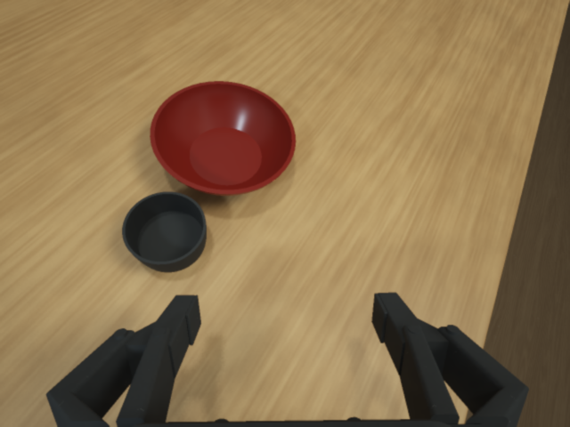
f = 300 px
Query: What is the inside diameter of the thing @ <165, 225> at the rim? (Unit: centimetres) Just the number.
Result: 5
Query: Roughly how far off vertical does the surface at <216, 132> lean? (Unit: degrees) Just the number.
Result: 89
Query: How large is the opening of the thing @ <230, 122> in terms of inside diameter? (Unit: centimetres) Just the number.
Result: 11
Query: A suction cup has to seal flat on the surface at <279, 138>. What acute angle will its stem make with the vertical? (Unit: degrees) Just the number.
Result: 54
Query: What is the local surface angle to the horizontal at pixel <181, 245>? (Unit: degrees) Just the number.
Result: 0
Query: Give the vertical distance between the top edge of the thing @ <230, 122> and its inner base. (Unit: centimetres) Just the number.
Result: 3
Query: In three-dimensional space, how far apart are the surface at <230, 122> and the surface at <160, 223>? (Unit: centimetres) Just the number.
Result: 12
